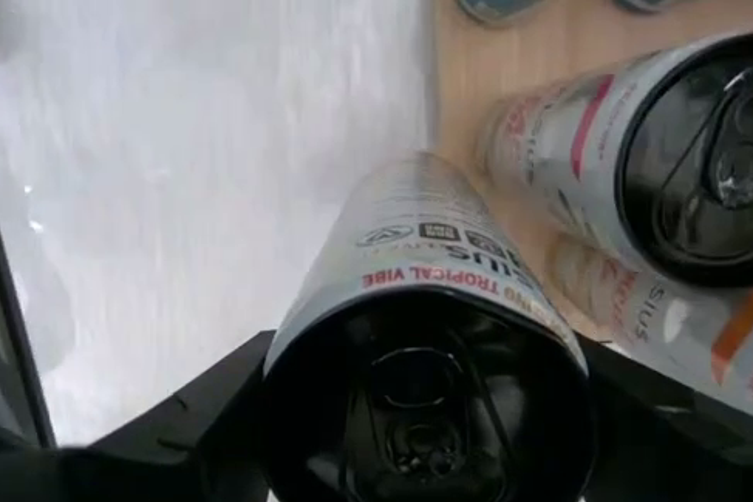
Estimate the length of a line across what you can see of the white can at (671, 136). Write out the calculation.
Real span ≈ 5.0 cm
Edge pixels: (671, 50), (671, 278)
Span in pixels = 278 − 50 = 228 px
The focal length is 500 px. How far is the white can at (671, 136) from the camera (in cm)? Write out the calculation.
Depth = focal length × real span ÷ span in pixels = 500 × 5.0 ÷ 228 = 11.0 cm
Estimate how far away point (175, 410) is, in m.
0.070
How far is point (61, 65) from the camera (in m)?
0.284
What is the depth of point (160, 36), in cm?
27.9
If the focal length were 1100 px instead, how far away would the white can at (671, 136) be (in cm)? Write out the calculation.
Depth = focal length × real span ÷ span in pixels = 1100 × 5.0 ÷ 228 = 24.1 cm
